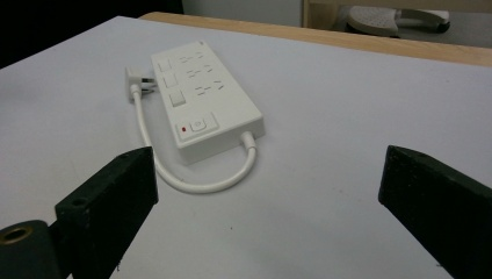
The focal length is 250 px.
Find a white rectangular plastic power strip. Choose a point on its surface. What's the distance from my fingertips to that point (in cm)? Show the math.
Where the fingertips would meet: at (265, 154), depth ≈ 11.2 cm
White rectangular plastic power strip: at (212, 112), depth ≈ 25.4 cm
Forward = object depth - fingertip depth = 25.4 - 11.2 = 14.2 cm
Right of the fingertips ≈ -4.2 cm
Down from the fingertips ≈ -3.4 cm
Straight-line distance = √(forward² + right² + down²) = √(14.2² + (-4.2)² + (-3.4)²) = 15.2 cm
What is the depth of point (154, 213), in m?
0.206
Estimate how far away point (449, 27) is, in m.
1.607
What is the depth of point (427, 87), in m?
0.279
